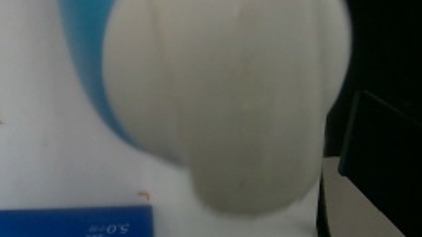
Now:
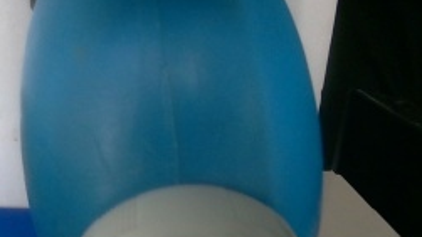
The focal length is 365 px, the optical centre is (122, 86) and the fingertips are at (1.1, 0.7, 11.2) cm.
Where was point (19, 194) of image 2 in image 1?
[51, 195]
